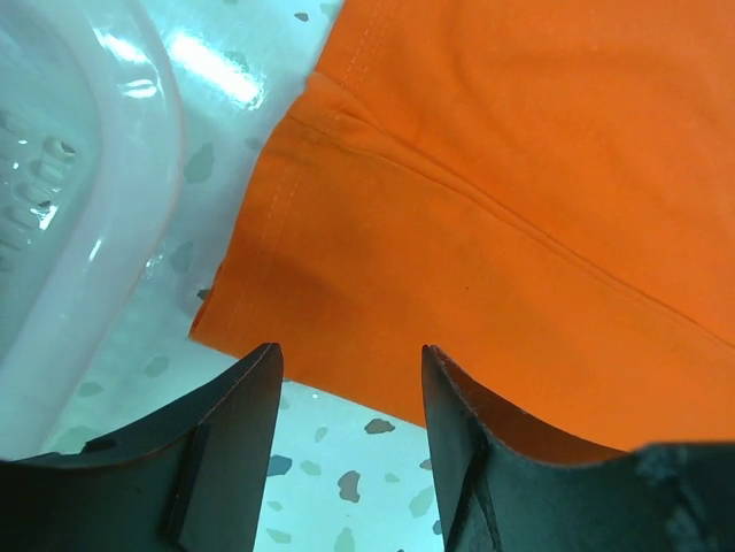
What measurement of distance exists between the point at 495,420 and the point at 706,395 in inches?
10.39

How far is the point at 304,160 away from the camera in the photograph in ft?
0.60

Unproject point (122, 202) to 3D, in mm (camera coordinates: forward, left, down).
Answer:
(172, 98, -30)

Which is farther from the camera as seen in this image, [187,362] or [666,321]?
[666,321]

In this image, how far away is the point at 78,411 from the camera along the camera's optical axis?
0.19 m

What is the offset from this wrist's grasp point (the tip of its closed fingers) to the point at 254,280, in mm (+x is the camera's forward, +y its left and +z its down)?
(40, 42, -24)

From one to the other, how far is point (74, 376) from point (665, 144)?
29.3cm

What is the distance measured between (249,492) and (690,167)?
253mm

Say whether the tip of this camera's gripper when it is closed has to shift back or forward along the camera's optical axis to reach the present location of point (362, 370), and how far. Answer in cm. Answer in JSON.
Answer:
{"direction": "forward", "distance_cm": 6.3}

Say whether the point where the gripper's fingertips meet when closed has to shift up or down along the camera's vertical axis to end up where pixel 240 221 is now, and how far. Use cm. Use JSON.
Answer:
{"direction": "up", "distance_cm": 4.8}

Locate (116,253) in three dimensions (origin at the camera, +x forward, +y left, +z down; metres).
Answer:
(0.176, 0.102, -0.010)

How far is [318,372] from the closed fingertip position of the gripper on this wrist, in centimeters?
6.3

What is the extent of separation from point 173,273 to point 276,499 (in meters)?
0.12

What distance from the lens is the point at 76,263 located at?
0.17 metres

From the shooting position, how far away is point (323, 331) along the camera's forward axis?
202 mm

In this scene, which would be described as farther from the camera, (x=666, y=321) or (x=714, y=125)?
(x=666, y=321)

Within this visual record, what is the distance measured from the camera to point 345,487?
0.742ft

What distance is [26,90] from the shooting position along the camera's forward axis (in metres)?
0.16

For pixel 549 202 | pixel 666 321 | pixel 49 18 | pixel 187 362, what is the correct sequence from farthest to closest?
pixel 666 321, pixel 549 202, pixel 187 362, pixel 49 18

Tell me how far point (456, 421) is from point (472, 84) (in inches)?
6.07

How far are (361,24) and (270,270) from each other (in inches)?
4.14

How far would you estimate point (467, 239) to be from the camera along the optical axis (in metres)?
0.21

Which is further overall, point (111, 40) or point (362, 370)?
point (362, 370)

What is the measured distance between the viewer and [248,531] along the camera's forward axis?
4.15 inches

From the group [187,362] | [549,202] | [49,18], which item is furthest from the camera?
[549,202]

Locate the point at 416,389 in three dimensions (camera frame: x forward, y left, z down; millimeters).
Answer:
(221, -20, 54)

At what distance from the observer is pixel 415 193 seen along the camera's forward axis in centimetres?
19.6
